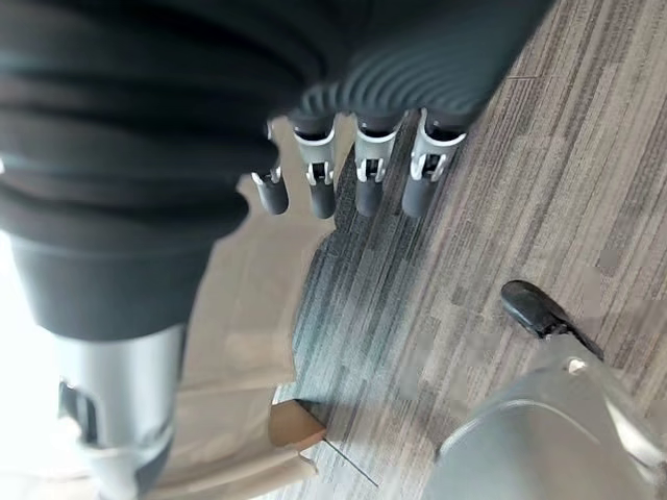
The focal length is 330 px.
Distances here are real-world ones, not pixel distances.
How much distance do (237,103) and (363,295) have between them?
2.476ft

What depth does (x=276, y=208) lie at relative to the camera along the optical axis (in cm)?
18.5

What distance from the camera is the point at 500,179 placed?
0.624m

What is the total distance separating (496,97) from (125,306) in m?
0.762

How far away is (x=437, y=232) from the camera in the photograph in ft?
2.272

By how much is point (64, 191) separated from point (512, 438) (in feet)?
0.790

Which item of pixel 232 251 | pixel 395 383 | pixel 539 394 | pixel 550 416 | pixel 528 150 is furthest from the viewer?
pixel 395 383

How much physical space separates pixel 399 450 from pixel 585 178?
0.637 metres

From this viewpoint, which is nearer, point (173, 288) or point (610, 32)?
point (173, 288)

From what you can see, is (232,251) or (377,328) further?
(377,328)

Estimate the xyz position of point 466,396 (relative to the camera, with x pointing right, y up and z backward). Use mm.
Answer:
(291, -255, -643)

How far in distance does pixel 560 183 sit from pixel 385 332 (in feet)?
1.440

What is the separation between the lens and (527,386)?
27.0 cm

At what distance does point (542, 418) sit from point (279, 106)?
246 millimetres

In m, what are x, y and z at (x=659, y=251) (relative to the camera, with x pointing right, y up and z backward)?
(0.513, 0.022, -0.486)

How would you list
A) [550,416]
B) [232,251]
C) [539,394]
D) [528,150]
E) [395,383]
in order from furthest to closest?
[395,383] > [528,150] > [232,251] > [539,394] > [550,416]

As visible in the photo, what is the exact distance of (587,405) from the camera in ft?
0.855

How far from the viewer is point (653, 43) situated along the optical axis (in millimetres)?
491

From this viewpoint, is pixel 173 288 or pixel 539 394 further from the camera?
pixel 539 394

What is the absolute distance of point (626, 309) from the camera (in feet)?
1.663

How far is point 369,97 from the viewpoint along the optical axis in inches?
3.46

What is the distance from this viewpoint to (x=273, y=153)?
7.3 centimetres

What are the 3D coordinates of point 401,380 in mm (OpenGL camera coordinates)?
(186, -254, -726)
